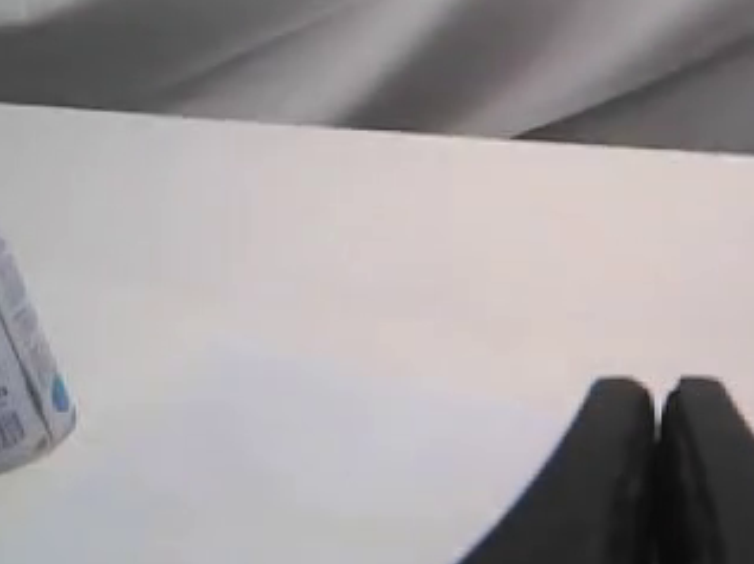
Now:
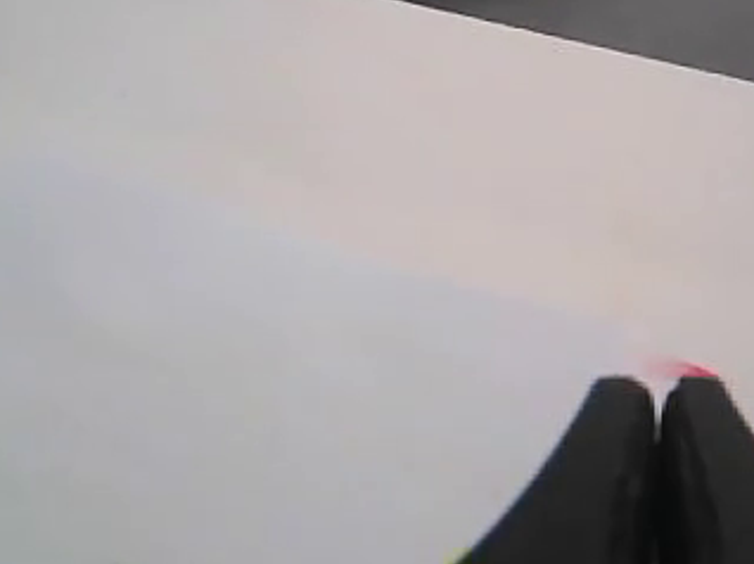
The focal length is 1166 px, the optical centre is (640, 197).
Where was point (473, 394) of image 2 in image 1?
hidden
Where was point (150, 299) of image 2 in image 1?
[344, 466]
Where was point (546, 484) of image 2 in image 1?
on the gripper
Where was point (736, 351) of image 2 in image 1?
out of view
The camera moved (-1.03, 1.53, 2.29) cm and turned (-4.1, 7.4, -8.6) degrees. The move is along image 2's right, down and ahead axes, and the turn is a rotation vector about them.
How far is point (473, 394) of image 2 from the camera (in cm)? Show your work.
In image 1: hidden, so can't triangulate
Depth ~ 45.8 cm
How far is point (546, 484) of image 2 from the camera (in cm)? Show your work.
In image 1: it moves with the camera, so can't triangulate
Depth ~ 9.3 cm
